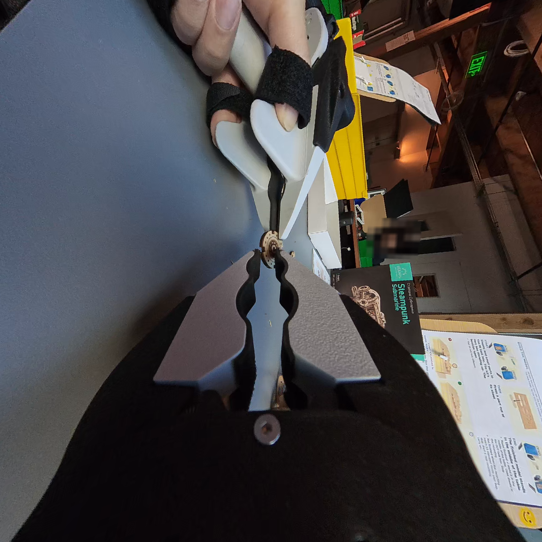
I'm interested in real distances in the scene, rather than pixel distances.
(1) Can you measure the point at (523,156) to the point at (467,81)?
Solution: 5.7 ft
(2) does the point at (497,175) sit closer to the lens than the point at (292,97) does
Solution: No
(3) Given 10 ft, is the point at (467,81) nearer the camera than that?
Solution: No
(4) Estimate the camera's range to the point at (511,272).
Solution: 11.7 ft
